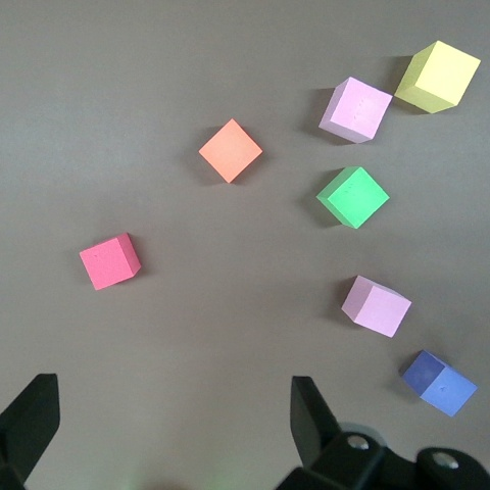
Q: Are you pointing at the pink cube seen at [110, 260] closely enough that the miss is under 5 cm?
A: no
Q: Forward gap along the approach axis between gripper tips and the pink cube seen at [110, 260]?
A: The pink cube seen at [110, 260]: 0.397 m.
